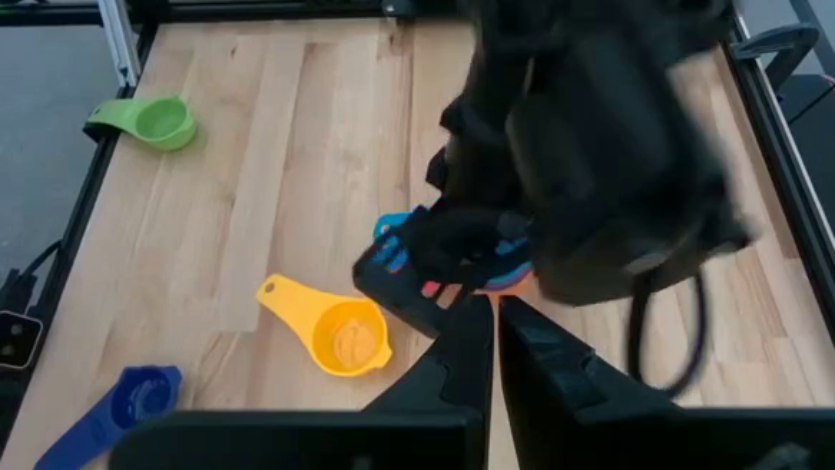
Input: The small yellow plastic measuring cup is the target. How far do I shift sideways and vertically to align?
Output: left 11.5 cm; down 16.7 cm
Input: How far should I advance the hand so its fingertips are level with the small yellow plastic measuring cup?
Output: ~26.3 cm
